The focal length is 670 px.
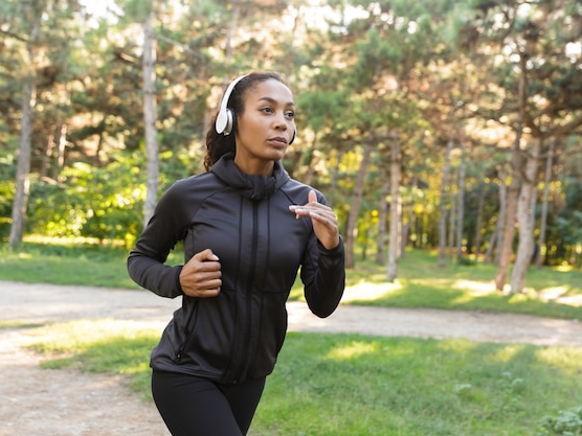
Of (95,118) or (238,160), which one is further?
(95,118)

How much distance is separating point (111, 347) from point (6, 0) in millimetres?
13813

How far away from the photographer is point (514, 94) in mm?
16698

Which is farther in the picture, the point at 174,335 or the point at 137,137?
the point at 137,137

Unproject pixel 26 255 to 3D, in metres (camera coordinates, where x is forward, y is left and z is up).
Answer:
(19.00, 7.41, -1.06)

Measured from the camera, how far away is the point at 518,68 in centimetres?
1576

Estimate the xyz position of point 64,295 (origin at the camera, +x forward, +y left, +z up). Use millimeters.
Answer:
(13557, 4538, -1551)

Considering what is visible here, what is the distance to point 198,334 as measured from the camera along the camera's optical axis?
7.71 ft

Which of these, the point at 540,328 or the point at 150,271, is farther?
the point at 540,328

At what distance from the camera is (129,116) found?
2925cm

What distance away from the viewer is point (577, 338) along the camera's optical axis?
11852mm

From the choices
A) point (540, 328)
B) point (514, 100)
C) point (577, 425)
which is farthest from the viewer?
point (514, 100)

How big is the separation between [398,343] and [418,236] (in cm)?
4935

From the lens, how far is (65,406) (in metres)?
6.16

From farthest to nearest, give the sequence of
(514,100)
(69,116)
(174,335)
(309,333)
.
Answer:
(69,116) → (514,100) → (309,333) → (174,335)

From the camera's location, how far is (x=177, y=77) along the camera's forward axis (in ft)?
66.8

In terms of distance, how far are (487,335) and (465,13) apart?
6384 millimetres

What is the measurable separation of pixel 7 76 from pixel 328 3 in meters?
10.3

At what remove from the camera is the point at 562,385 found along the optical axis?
7.34 meters

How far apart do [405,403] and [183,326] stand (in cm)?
447

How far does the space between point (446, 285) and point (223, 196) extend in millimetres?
17326

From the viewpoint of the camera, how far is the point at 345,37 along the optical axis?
2012 cm

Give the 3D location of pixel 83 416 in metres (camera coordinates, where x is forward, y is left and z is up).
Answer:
(5.90, 1.81, -1.73)
